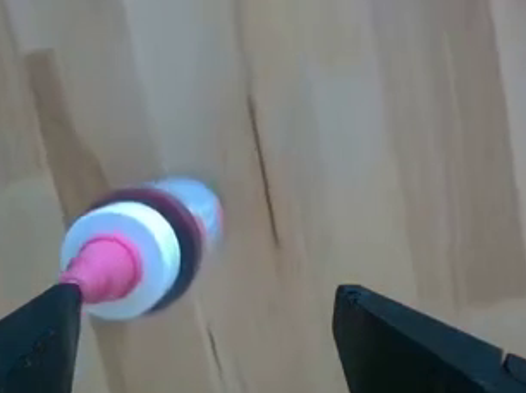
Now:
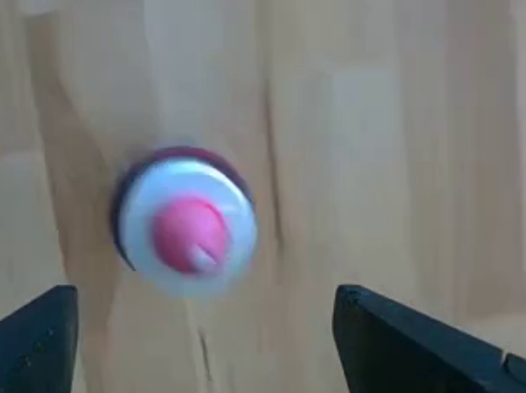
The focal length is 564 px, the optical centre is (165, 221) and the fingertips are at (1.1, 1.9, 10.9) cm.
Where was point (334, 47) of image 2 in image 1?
[311, 53]
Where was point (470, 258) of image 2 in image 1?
[467, 247]
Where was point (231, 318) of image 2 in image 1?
[237, 314]
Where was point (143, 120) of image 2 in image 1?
[139, 140]
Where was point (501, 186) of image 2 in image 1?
[492, 175]
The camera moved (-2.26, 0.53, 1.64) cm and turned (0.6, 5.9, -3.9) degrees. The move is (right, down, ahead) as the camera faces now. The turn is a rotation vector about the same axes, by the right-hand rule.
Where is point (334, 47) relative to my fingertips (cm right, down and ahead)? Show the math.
In image 1: (311, 53)
Lens distortion: small
Corrected for the turn = (311, 53) rotated by (-0.6, -5.9, 3.9) degrees = (261, 71)
Shift in x = 261 − 334 = -73 px
Pixels from centre = 261 − 165 = 96 px
Depth = (focal length × move right − pixels from centre × move ahead) ÷ shift = (564 × (-2.26) − 96 × 1.64) ÷ (-73) = (-1274.64 − 157.44) ÷ (-73) = -1432.08 ÷ (-73) = 19.6 cm
Right of the camera = (x − centre x) × depth ÷ focal length = (334 − 165) × 19.6 ÷ 564 = 5.9 cm
Down from the camera = (y − centre y) × depth ÷ focal length = (47 − 221) × 19.6 ÷ 564 = -6.0 cm
From the fingertips = (right, down, depth) − fingertips = (5.9, -6.0, 19.6) − (1.1, 1.9, 10.9) = (4.8, -7.9, 8.7) cm
Would closing now pinch that exact spot? no
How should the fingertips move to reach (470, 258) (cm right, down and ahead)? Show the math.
In image 1: (467, 247)
Lens distortion: small
Corrected for the turn = (467, 247) rotated by (-0.6, -5.9, 3.9) degrees = (394, 269)
Shift in x = 394 − 470 = -76 px
Pixels from centre = 394 − 165 = 229 px
Depth = (focal length × move right − pixels from centre × move ahead) ÷ shift = (564 × (-2.26) − 229 × 1.64) ÷ (-76) = (-1274.64 − 375.56) ÷ (-76) = -1650.2 ÷ (-76) = 21.7 cm
Right of the camera ≈ 11.9 cm
Down from the camera ≈ 1.4 cm
From the fingertips = (right, down, depth) − fingertips = (11.9, 1.4, 21.7) − (1.1, 1.9, 10.9) = (10.8, -0.5, 10.8) cm
Would closing now pinch that exact spot? no
